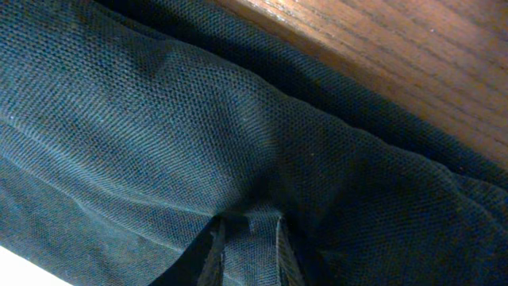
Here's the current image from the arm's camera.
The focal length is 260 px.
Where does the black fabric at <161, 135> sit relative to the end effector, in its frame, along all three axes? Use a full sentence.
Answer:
To bring the fingertips to the black fabric at <161, 135>, the gripper must move 1.1 inches left, 1.6 inches up and 0.0 inches forward.
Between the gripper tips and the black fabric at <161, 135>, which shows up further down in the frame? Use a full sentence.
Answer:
The gripper tips are further down in the frame.
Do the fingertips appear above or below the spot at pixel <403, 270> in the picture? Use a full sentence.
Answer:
In the picture, the fingertips are above the spot at pixel <403, 270>.
